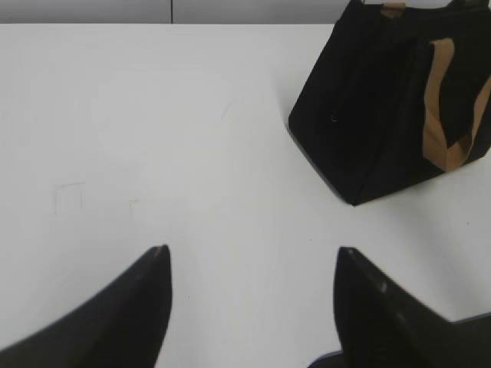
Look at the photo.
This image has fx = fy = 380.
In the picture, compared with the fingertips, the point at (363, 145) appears higher.
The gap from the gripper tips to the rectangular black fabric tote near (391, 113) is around 252 mm.
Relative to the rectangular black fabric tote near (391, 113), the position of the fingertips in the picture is lower.
